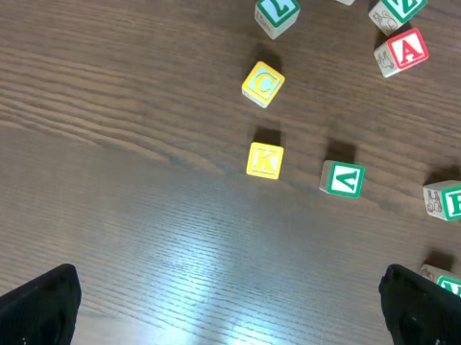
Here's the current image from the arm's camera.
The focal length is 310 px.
The planar move that aligns the end effector with the yellow-faced cube at (264, 81) is 34 mm to the right and 22 mm up.
The scene depth at the yellow-faced cube at (264, 81) is 284 mm.
